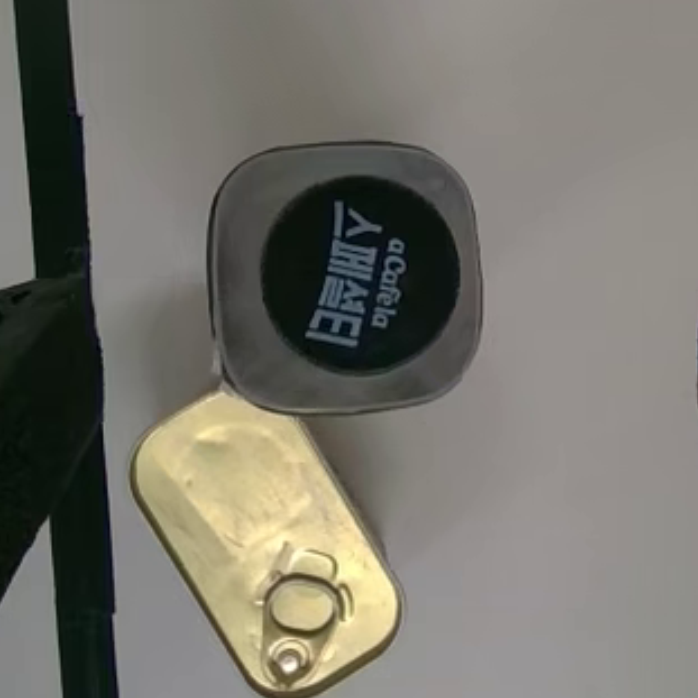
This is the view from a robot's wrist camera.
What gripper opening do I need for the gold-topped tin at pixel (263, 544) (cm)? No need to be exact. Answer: 5 cm
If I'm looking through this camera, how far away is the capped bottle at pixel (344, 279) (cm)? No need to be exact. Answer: 17 cm
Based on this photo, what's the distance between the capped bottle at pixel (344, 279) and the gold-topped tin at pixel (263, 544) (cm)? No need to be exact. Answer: 15 cm
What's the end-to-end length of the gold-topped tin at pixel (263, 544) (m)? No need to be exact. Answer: 0.10 m
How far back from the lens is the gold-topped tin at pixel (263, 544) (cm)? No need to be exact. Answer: 28 cm
